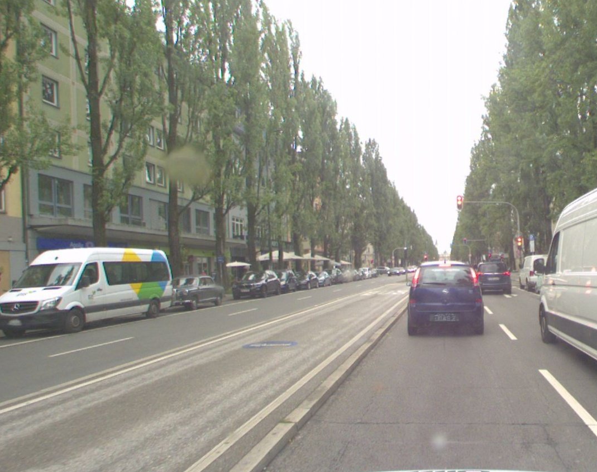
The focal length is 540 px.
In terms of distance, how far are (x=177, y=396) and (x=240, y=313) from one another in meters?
14.6

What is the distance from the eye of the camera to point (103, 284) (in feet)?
63.3

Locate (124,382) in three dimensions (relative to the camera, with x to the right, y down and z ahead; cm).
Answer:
(-211, 189, 773)

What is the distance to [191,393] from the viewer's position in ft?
21.4

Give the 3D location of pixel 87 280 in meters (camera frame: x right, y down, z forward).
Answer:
(-5.92, 1.38, 18.36)

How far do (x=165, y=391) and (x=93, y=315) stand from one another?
12812mm

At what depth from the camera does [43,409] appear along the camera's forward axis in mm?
6502

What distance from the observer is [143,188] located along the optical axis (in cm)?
4420

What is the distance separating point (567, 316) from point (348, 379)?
134 inches

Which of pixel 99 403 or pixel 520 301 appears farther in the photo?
pixel 520 301

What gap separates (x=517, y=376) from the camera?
657 cm

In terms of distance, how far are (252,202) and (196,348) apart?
32.8 meters

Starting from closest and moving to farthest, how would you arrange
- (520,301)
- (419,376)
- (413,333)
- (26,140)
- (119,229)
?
(419,376) → (413,333) → (520,301) → (26,140) → (119,229)

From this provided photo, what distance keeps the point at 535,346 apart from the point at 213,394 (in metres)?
5.81

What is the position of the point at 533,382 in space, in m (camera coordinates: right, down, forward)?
(2.92, 1.81, 6.21)

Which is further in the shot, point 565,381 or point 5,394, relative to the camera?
point 5,394

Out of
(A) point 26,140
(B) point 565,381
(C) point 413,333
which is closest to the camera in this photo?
(B) point 565,381

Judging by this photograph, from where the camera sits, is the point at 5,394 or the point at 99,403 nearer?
the point at 99,403

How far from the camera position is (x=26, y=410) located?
647cm

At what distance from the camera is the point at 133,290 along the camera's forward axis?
20.9 metres

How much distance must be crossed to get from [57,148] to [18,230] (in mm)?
10247

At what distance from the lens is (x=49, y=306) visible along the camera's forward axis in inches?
678

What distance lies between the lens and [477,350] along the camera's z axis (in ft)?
29.0
